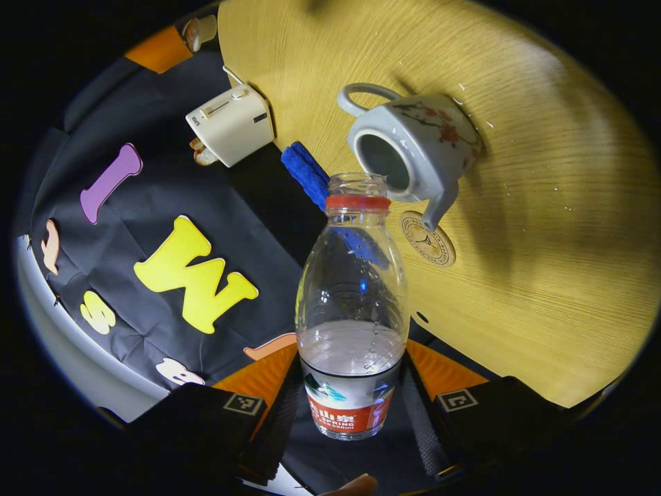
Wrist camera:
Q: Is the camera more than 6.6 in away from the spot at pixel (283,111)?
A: yes
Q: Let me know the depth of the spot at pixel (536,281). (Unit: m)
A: 0.127 m
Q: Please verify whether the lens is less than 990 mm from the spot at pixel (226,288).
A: yes
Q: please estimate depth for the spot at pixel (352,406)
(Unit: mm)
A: 89 mm
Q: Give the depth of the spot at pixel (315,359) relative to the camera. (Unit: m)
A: 0.092 m
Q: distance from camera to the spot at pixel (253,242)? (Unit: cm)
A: 56.5 cm
